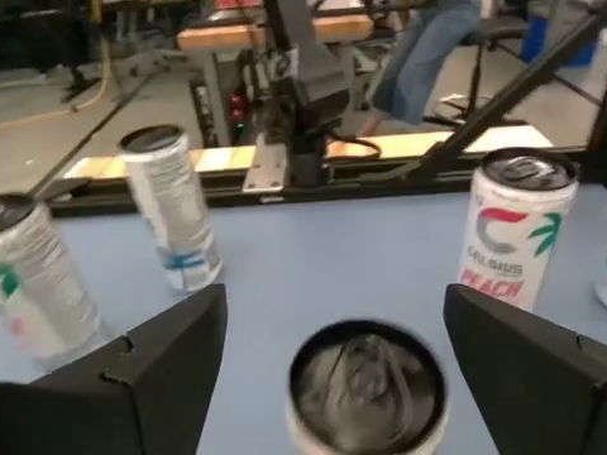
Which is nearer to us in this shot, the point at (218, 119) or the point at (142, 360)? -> the point at (142, 360)
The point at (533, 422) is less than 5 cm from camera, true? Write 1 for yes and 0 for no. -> 0
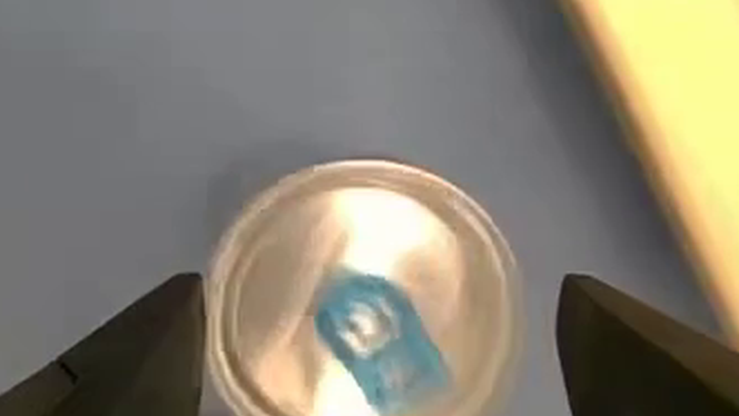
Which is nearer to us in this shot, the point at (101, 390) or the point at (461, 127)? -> the point at (101, 390)
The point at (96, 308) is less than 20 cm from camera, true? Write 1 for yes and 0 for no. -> 0
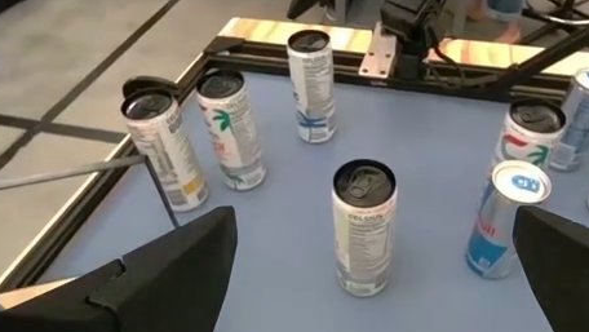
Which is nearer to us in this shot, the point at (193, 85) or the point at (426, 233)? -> the point at (426, 233)
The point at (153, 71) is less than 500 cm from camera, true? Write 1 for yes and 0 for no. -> 1
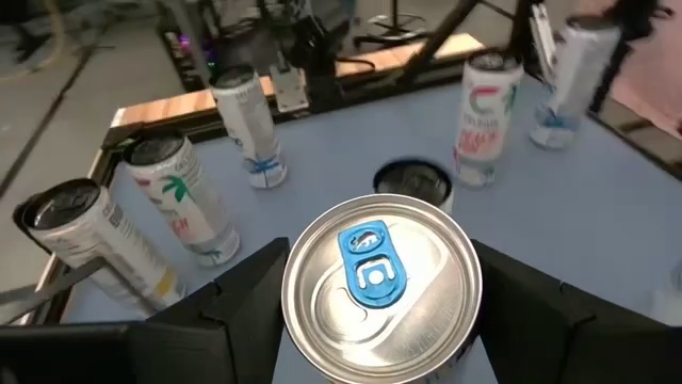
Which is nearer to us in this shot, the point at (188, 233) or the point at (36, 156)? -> the point at (188, 233)
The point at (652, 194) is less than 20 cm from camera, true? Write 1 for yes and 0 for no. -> 0
